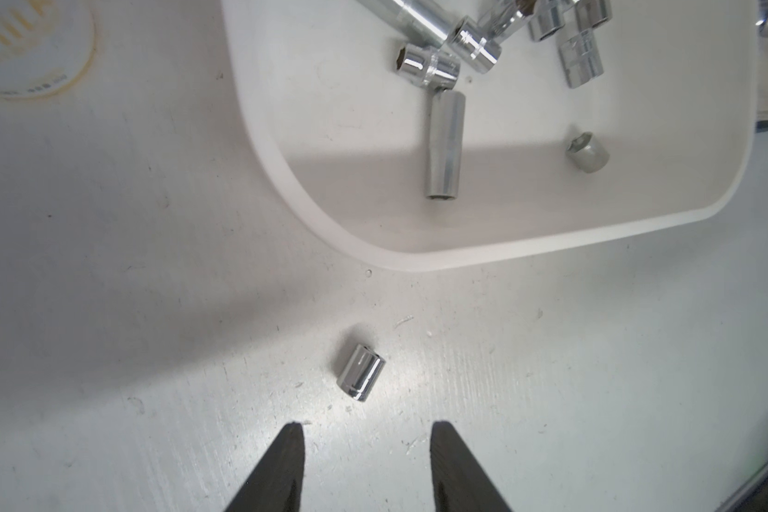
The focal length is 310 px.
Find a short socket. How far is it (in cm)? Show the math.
Position in the image: (587, 151)
Opposite edges: (575, 139), (600, 168)
Apparent span = √((600 - 575)² + (168 - 139)²) = 38 px
Real span ≈ 2.4 cm
Distance = focal length · real span / apparent span = 310 · 2.4 / 38 = 19.6 cm
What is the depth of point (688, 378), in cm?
26.2
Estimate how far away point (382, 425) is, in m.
0.169
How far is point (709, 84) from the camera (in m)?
0.171
